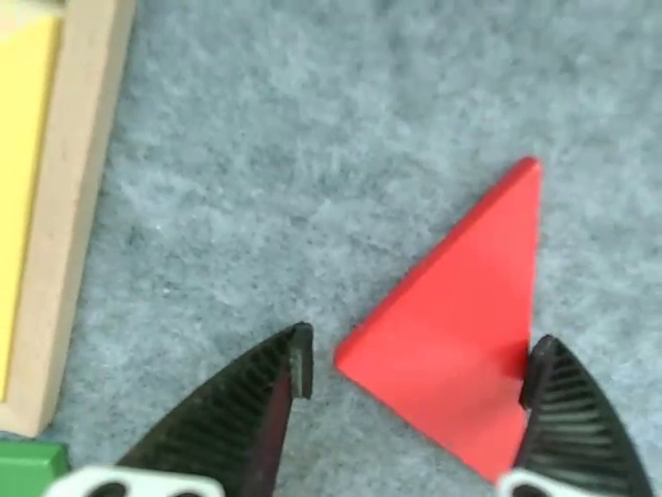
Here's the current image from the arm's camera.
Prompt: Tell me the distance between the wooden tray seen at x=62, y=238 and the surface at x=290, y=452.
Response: about 8.3 centimeters

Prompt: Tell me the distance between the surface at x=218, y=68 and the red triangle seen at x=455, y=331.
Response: about 8.3 centimeters

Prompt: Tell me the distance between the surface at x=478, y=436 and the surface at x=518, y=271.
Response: about 4.7 centimeters

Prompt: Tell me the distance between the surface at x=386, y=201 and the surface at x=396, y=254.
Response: about 1.4 centimeters

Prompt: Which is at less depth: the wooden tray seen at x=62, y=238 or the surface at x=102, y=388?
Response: the wooden tray seen at x=62, y=238

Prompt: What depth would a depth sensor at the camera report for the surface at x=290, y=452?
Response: about 13.5 centimeters

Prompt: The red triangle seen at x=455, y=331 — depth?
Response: about 11.5 centimeters

